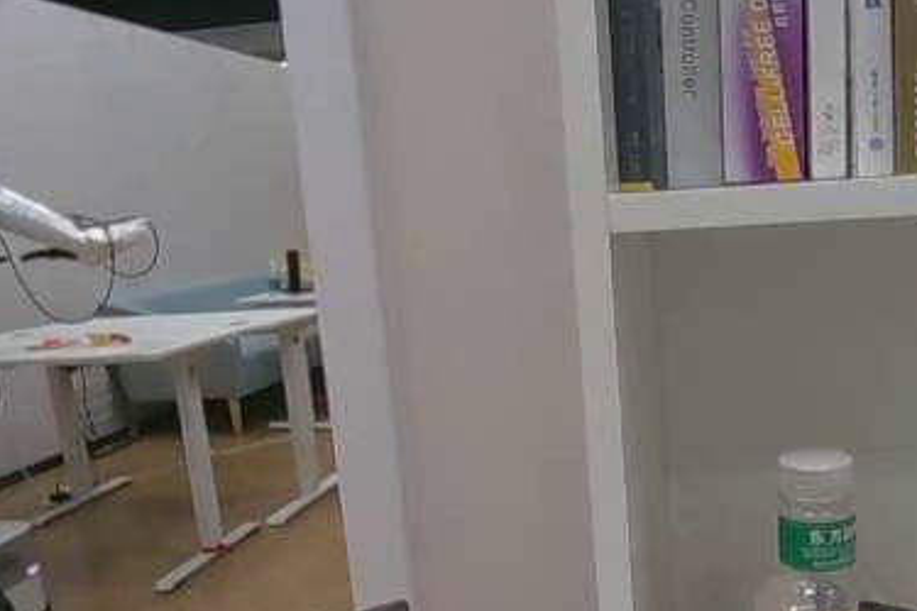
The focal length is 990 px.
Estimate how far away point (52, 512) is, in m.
3.54
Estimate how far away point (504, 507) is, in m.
0.78
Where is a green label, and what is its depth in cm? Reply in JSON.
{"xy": [817, 546], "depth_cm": 50.5}
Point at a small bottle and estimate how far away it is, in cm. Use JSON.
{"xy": [808, 604], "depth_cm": 50.9}
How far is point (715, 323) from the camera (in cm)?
70.4
